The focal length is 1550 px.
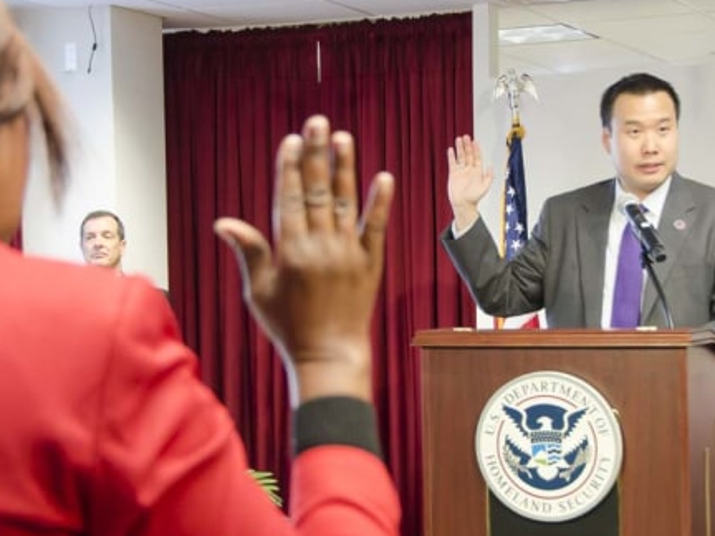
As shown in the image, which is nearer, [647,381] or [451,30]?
[647,381]

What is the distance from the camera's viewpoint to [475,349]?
11.0 feet

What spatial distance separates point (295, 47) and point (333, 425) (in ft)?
23.0

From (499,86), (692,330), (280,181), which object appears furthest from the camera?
(499,86)

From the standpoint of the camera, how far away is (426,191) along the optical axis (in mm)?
7410

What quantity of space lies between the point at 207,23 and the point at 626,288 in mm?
4413

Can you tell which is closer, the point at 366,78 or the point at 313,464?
the point at 313,464

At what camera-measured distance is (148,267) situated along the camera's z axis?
296 inches

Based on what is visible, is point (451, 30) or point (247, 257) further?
point (451, 30)

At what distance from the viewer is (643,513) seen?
3.15m

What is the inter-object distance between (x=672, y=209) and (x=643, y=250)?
52cm

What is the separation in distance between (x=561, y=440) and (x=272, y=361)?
15.0ft

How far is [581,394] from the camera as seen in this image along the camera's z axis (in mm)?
3202

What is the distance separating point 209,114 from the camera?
788 cm

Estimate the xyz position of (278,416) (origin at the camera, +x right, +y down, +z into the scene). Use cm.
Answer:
(-39, 74, 771)

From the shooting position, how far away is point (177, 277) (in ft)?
25.9

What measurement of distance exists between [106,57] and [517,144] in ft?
6.45

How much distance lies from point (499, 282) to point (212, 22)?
13.8 ft

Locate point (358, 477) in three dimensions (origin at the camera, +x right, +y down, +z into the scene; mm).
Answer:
(0, 113, 831)

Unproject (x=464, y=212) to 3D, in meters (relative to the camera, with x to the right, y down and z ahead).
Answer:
(0.26, -0.13, 3.76)

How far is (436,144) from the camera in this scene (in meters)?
7.41

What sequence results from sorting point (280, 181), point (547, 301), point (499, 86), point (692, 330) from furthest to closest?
point (499, 86)
point (547, 301)
point (692, 330)
point (280, 181)

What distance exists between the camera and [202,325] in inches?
309
